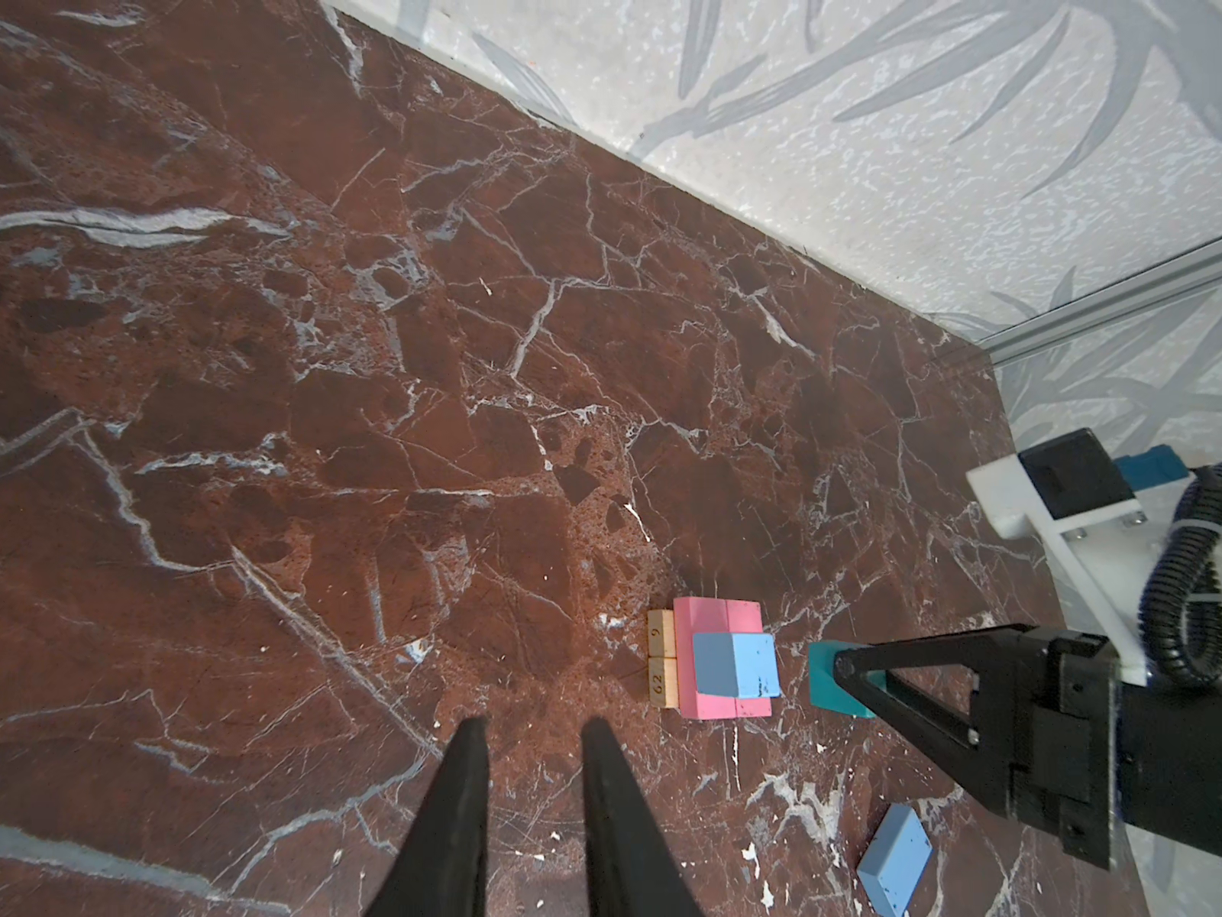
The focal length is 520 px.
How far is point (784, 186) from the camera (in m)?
0.494
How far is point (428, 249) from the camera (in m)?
0.310
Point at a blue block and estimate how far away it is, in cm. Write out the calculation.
Pixel: (899, 851)
Opposite edges: (868, 849), (921, 874)
Size in pixels = √((921 - 868)² + (874 - 849)²) = 59 px
True size ≈ 4.0 cm
Distance from the camera = focal length · true size / size in pixels = 520 · 4.0 / 59 = 35.3 cm
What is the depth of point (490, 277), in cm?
32.7
